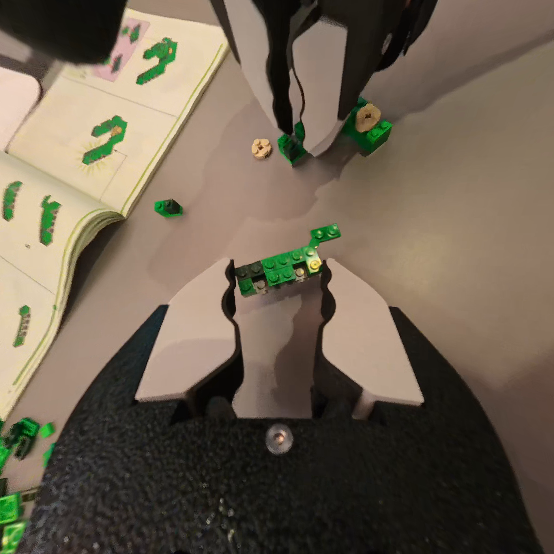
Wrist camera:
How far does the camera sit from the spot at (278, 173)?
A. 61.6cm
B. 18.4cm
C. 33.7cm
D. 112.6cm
B.
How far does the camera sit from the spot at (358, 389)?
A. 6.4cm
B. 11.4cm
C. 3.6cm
A.
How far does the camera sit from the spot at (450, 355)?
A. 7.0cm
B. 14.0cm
B.
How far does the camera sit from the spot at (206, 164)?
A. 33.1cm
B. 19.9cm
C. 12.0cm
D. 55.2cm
B.
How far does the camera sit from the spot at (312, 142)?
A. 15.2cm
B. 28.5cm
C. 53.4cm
A.
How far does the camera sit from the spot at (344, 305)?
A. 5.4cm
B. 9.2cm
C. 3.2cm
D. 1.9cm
B.
